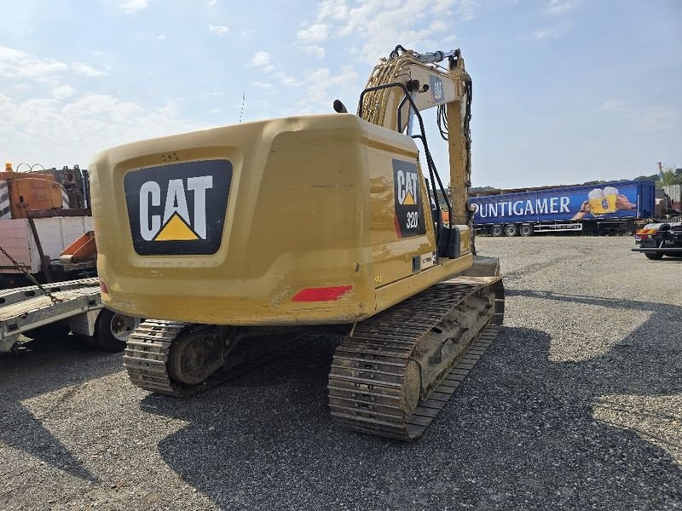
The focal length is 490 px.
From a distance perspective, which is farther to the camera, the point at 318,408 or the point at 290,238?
the point at 318,408

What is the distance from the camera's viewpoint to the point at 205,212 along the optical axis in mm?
3180

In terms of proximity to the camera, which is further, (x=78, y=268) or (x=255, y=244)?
(x=78, y=268)

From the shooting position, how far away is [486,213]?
29984 mm

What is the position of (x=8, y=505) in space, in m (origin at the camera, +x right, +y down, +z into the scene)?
(-1.99, 1.50, 2.94)

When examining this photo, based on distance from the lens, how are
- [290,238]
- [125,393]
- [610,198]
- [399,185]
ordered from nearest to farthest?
[290,238], [399,185], [125,393], [610,198]

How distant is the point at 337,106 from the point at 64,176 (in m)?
7.68

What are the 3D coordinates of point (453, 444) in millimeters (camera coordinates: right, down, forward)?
(787, 1326, 3447)

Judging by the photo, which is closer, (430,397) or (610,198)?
(430,397)

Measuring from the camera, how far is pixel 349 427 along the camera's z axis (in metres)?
3.44

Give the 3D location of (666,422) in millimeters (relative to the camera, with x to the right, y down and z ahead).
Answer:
(2422, 1248, 3656)

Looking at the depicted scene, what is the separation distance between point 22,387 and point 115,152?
2995 millimetres

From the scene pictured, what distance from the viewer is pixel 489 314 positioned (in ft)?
21.2

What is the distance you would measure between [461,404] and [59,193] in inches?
309

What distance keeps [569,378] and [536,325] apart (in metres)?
2.19

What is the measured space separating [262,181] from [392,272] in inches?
42.8

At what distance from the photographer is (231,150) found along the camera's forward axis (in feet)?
10.2

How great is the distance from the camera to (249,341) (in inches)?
200

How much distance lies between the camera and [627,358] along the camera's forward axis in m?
5.15

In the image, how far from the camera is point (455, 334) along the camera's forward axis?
4.80m

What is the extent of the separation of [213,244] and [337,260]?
32.5 inches

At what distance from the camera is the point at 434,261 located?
422 cm

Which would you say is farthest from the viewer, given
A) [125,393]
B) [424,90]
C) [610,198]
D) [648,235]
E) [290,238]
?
[610,198]
